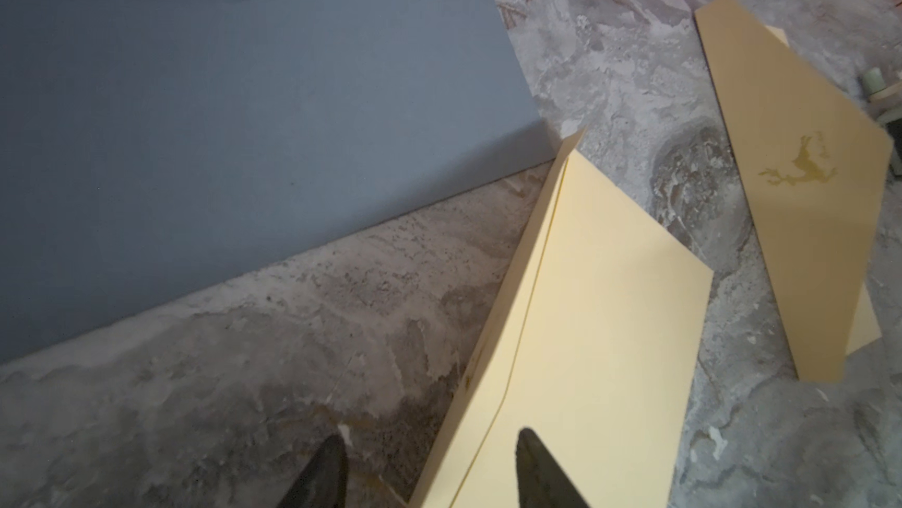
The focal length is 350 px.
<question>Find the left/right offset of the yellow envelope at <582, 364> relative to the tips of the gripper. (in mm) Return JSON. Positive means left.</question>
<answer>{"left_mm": -62}</answer>
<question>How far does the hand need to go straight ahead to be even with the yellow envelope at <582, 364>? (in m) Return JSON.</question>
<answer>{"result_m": 0.048}</answer>
